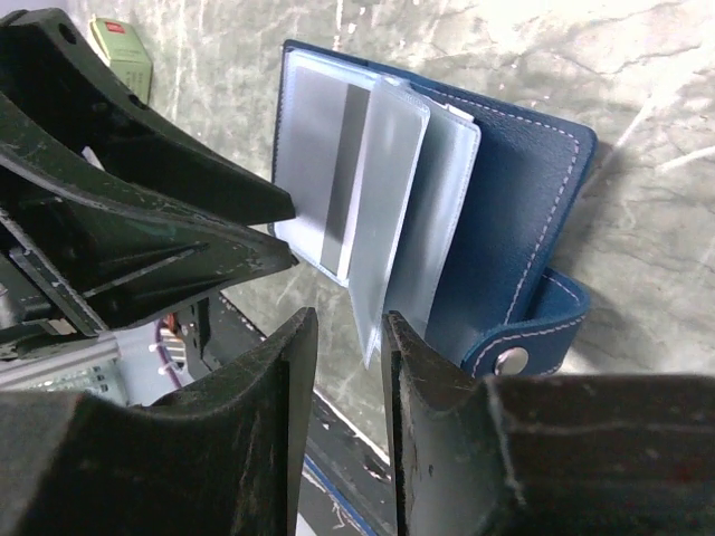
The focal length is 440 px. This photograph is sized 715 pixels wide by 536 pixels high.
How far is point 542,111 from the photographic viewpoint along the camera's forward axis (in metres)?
0.133

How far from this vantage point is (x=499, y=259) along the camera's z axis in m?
0.137

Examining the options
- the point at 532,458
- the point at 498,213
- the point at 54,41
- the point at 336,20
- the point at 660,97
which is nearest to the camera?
the point at 532,458

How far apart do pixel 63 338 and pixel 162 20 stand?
25.9 cm

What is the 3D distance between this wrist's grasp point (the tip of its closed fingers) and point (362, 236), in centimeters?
3.4

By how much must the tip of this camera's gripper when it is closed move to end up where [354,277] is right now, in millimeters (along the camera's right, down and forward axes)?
(-1, -12, 30)

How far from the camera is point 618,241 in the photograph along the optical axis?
0.409 ft

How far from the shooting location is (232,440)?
2.27 inches

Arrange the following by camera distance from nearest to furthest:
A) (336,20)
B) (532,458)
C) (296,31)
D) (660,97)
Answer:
(532,458) < (660,97) < (336,20) < (296,31)

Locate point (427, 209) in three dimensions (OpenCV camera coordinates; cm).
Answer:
(1.9, -1.7, 13.3)

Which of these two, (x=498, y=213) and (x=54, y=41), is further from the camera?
(x=54, y=41)

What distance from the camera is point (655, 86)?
0.110m

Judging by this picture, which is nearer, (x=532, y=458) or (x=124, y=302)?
(x=532, y=458)

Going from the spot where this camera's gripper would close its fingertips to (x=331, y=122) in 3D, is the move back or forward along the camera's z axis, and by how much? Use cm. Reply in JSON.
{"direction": "forward", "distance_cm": 3.7}

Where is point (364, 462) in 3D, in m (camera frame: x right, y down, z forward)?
(-0.001, 0.111, 0.245)

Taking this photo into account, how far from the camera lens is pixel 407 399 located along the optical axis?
7.3 centimetres

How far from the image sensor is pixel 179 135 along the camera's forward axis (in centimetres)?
19.3

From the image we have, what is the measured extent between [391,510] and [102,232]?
0.649ft

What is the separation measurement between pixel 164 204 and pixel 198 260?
1.07 inches

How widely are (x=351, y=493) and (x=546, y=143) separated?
229mm

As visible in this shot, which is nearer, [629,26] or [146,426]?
[146,426]

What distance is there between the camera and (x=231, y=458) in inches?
2.26

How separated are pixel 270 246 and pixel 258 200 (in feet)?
0.127

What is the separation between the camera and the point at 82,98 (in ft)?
0.561

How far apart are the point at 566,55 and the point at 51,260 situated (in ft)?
0.588

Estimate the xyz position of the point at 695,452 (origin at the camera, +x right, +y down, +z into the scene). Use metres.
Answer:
(0.023, 0.013, 0.030)

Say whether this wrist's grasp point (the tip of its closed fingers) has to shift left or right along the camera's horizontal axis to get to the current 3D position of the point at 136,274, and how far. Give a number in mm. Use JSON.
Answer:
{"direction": "left", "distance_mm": 85}
